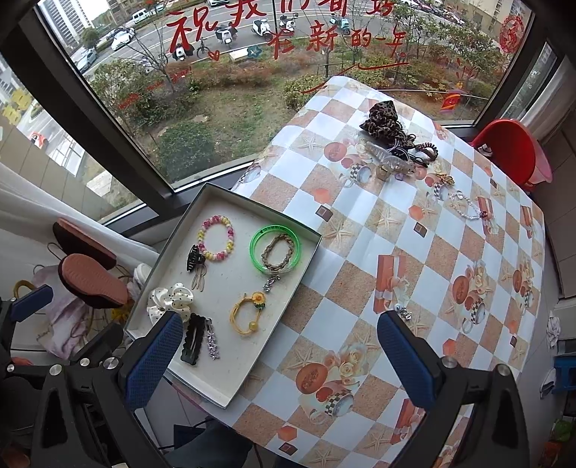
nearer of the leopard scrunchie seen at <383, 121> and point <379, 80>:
The leopard scrunchie seen at <383, 121>.
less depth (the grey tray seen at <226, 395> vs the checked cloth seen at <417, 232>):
The grey tray.
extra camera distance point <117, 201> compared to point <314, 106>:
0.377m.
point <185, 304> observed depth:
0.306m.
